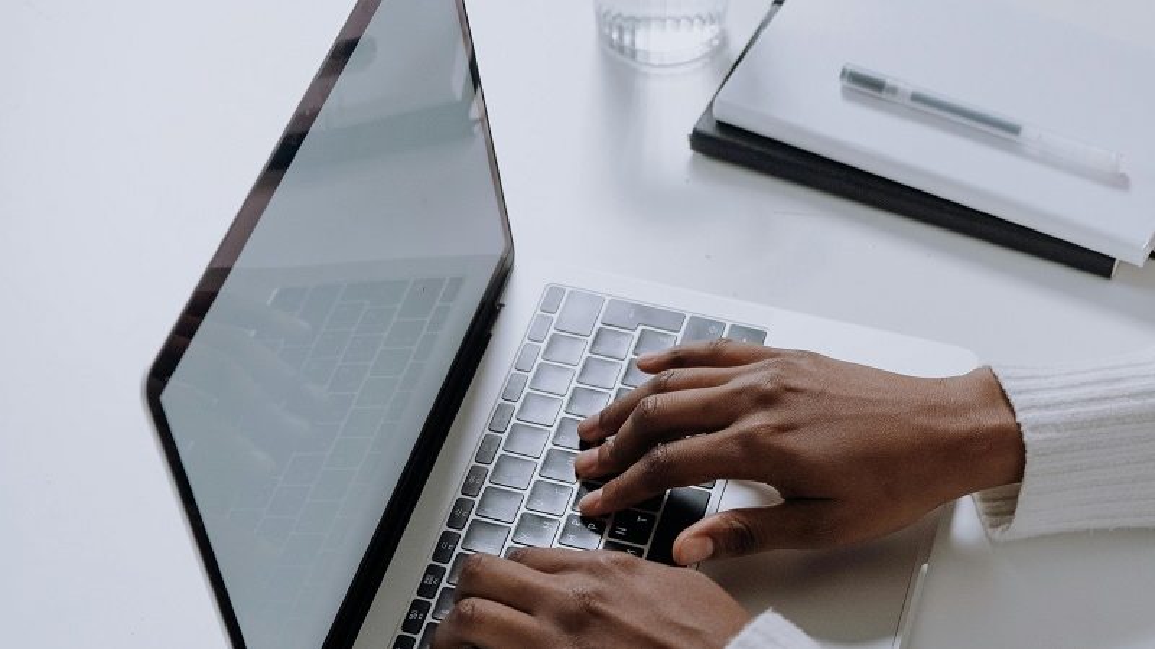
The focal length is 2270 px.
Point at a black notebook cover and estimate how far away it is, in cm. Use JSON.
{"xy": [881, 192], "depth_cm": 106.7}
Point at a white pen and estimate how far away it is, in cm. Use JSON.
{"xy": [983, 121], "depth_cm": 106.5}
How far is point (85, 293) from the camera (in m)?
1.110
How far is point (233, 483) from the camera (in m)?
0.828
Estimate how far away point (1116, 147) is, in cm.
105.3
